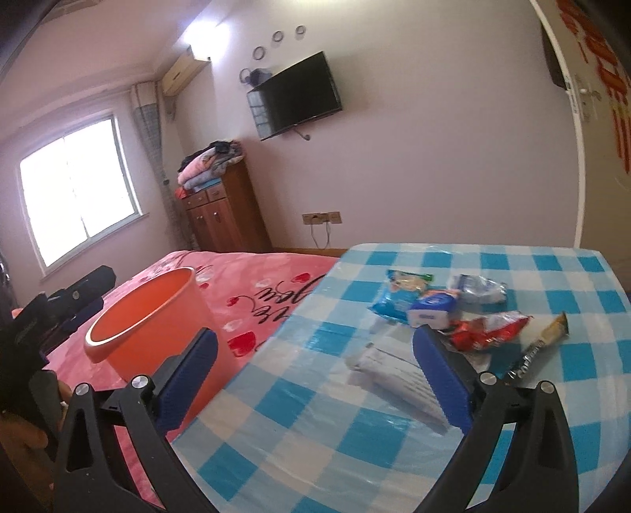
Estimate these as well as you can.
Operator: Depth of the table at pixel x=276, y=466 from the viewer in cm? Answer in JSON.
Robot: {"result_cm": 17.1}
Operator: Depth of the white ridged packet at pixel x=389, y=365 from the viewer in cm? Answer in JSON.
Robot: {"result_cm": 22.9}
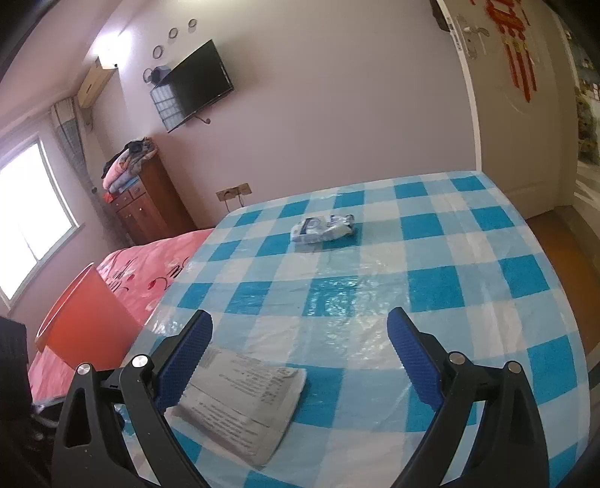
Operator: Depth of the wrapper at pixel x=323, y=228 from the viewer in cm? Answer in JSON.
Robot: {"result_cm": 32.3}
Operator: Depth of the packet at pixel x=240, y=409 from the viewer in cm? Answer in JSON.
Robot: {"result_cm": 14.7}
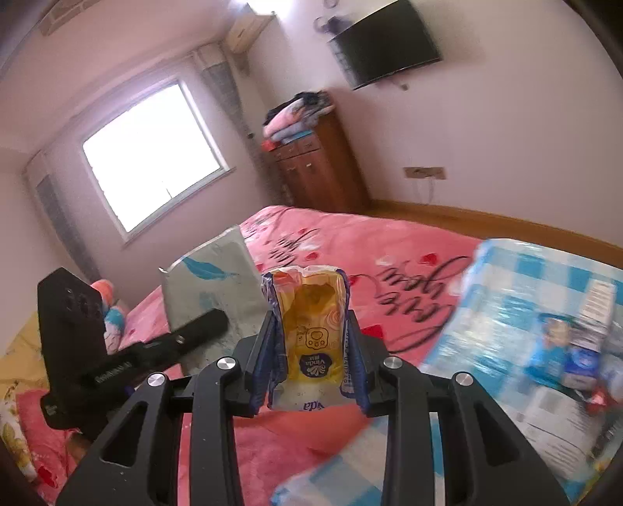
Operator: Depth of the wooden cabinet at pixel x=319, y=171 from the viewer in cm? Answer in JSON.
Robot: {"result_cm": 198.7}
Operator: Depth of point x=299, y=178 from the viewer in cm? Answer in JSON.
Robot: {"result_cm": 231.9}
